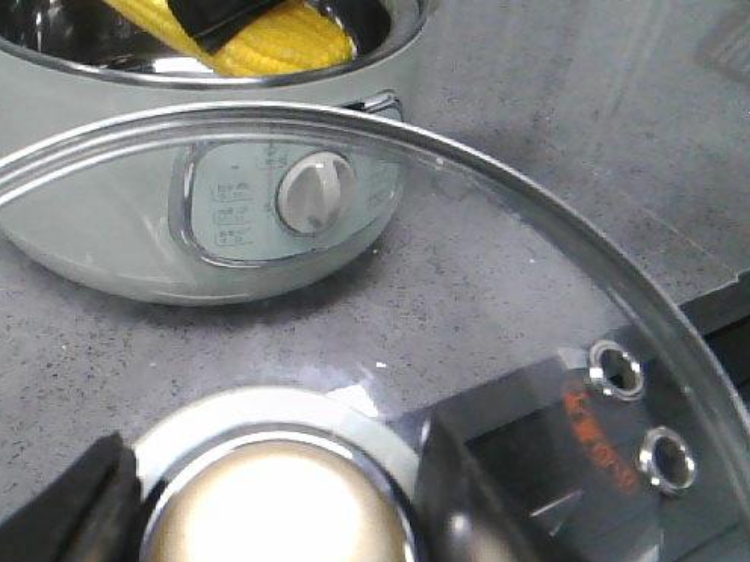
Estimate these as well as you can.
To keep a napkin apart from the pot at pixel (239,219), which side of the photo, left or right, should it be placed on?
right

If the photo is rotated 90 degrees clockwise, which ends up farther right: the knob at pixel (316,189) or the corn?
the corn

